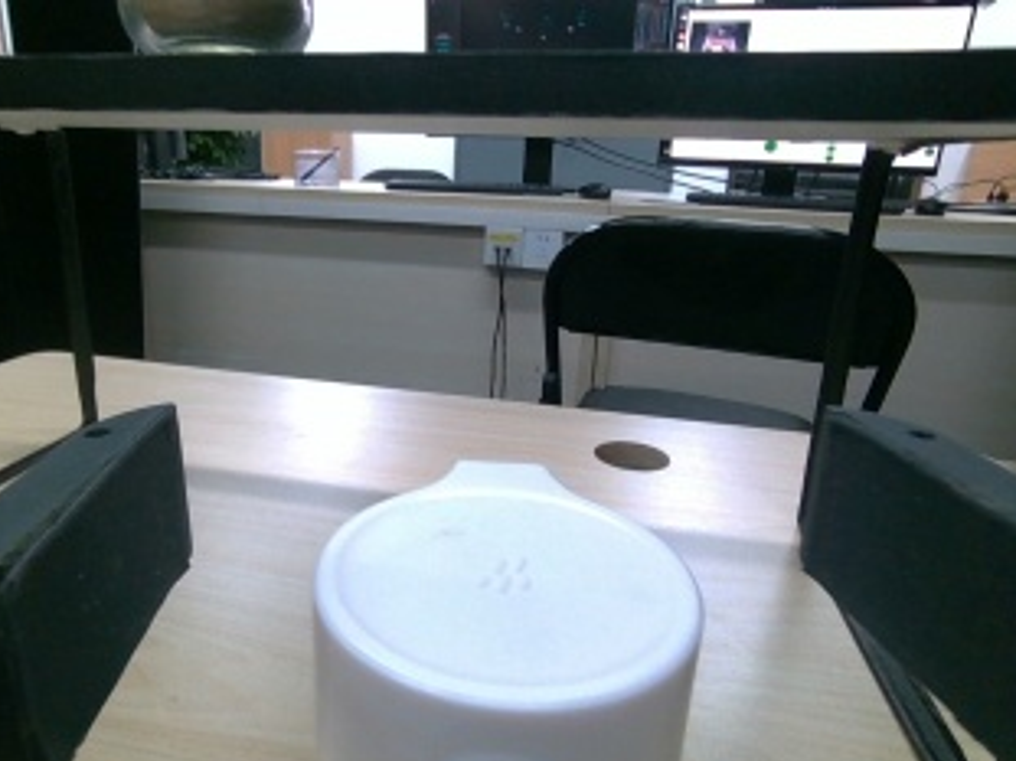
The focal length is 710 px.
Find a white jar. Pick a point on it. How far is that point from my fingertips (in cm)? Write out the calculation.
Where the fingertips would meet: at (485, 430), depth ≈ 11.2 cm
White jar: at (508, 645), depth ≈ 9.4 cm
Forward = object depth - fingertip depth = 9.4 - 11.2 = -1.8 cm
Right of the fingertips ≈ 0.2 cm
Down from the fingertips ≈ 2.7 cm
Distance = sqrt(forward^2 + right^2 + down^2) = sqrt((-1.8)^2 + 0.2^2 + 2.7^2) = 3.3 cm
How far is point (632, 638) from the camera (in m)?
0.10
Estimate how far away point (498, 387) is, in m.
1.66
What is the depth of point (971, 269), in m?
1.38
